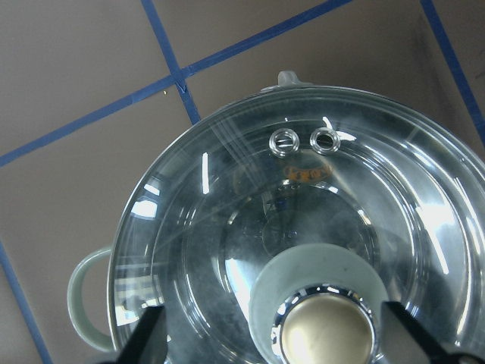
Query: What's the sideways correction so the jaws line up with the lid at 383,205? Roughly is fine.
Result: Right: 9 centimetres
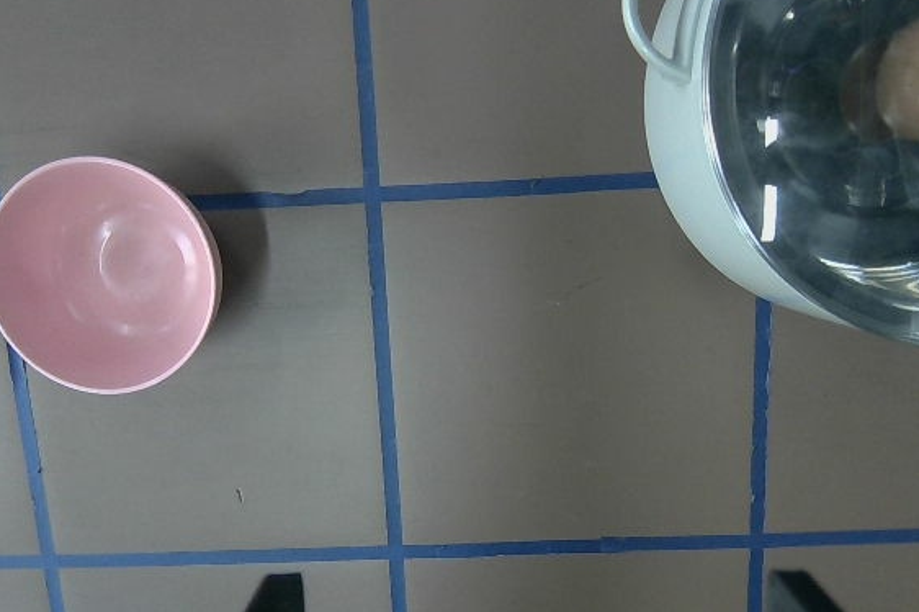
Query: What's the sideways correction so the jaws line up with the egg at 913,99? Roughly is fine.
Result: Right: 21 centimetres
